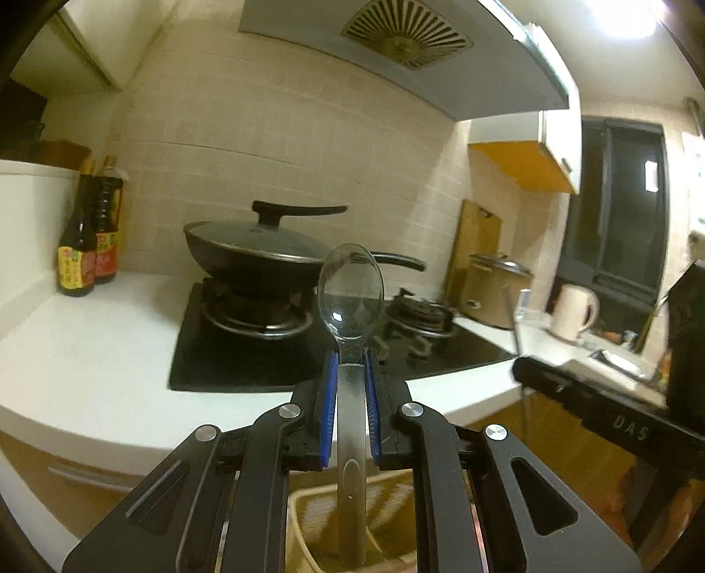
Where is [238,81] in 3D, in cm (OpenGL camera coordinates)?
(-31.9, 59.4, -54.0)

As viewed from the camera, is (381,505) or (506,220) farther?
(506,220)

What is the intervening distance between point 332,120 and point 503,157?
76.5cm

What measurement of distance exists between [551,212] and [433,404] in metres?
1.32

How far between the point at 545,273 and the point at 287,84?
1474 millimetres

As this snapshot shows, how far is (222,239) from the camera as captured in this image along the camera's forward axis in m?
0.36

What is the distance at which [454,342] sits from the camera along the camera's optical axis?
0.61m

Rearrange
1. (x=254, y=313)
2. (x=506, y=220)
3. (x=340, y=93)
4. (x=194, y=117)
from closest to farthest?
(x=254, y=313) < (x=194, y=117) < (x=340, y=93) < (x=506, y=220)

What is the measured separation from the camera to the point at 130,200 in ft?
1.69

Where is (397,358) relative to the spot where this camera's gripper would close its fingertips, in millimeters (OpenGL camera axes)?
(80, -82, -332)

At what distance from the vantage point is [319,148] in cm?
71.9

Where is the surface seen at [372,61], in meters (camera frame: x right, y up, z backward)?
(0.067, 0.742, -0.630)

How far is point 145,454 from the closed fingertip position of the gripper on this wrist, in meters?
0.22

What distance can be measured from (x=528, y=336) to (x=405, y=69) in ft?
3.38

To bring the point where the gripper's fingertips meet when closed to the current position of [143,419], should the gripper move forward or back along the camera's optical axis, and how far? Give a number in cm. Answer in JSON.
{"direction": "forward", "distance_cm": 5.3}

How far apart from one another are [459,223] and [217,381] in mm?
1051

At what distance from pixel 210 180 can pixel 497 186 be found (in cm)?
121.6

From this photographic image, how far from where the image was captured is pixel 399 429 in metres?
0.07

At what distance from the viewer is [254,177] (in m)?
0.67

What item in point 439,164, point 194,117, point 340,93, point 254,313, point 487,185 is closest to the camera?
point 254,313

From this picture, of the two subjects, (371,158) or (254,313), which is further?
(371,158)

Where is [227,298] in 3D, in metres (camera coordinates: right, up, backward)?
(-0.236, -0.012, -0.476)

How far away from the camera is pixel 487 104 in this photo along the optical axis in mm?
691

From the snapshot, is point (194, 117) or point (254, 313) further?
point (194, 117)

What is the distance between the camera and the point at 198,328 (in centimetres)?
38.9

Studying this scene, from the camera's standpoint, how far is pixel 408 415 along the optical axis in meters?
0.07

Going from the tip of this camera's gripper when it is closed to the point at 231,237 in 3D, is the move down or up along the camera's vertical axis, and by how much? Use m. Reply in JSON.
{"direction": "up", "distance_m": 0.118}
